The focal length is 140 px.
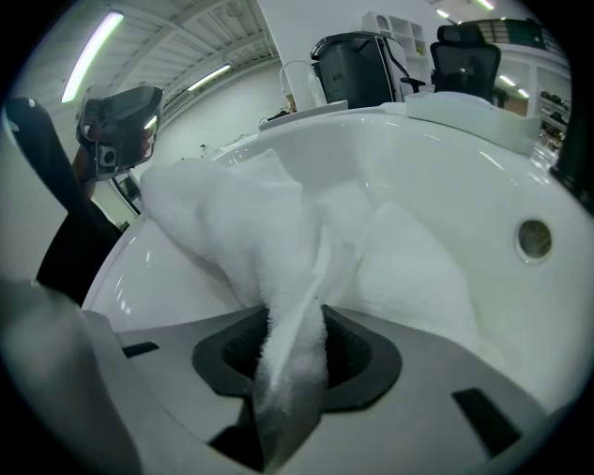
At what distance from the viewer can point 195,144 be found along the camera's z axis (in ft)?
12.73

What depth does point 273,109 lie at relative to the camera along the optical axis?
3.58 metres

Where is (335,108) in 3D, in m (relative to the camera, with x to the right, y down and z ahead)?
(0.192, -0.650, 0.550)

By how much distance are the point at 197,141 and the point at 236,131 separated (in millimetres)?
1514

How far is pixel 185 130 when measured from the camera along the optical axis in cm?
345.1

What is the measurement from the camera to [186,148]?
3.90 metres

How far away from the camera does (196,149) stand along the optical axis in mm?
4030

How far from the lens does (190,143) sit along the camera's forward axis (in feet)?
12.50

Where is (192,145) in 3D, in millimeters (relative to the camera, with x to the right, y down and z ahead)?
(-3773, -3305, 3902)

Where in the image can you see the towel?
(231,219)

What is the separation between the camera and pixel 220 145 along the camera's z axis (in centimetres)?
410.2

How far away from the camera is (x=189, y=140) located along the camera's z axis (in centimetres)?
372.3
